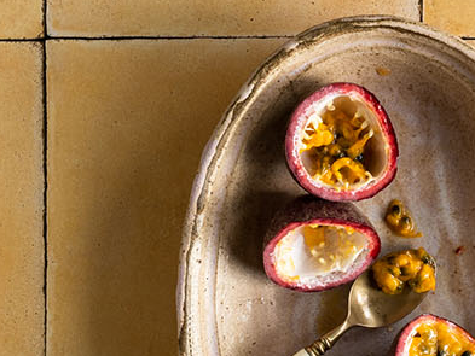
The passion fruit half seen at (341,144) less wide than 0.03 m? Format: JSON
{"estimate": false}
